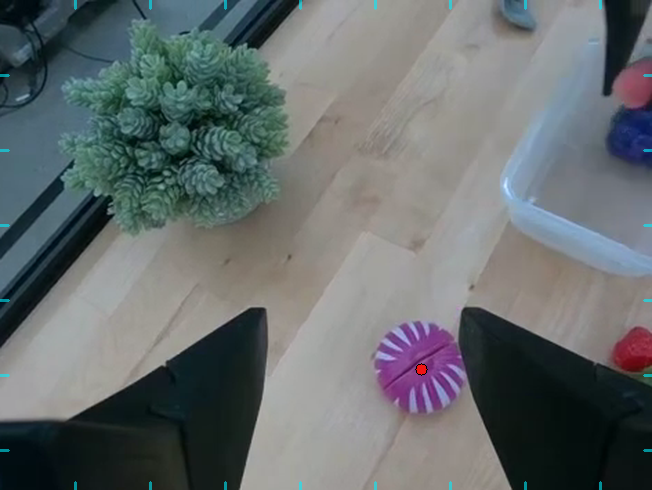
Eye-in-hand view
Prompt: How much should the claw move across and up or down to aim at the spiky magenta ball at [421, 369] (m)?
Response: right 0.044 metres, down 0.097 metres

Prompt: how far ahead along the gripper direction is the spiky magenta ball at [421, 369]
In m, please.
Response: 0.125 metres

